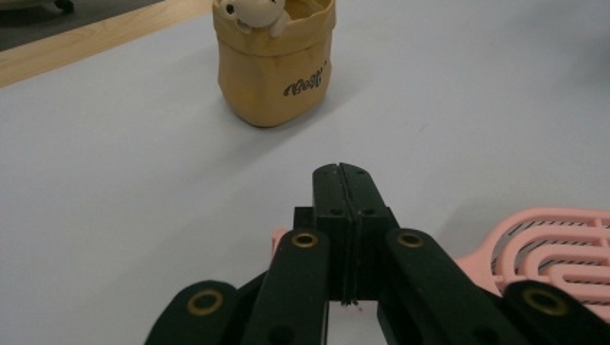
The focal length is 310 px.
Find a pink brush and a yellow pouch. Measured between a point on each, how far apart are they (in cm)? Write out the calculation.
Pink brush: pixel (556, 255), depth ~ 14.9 cm
Yellow pouch: pixel (274, 69), depth ~ 19.4 cm
Offset in the image plane ~ 17.5 cm
Depth offset = 19.4 - 14.9 = 4.5 cm
Total distance = sqrt(offset in the image plane**2 + depth offset**2) = sqrt(17.5**2 + 4.5**2) = 18.1 cm
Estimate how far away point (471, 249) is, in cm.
18.3
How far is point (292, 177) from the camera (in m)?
0.209
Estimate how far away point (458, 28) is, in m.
0.328
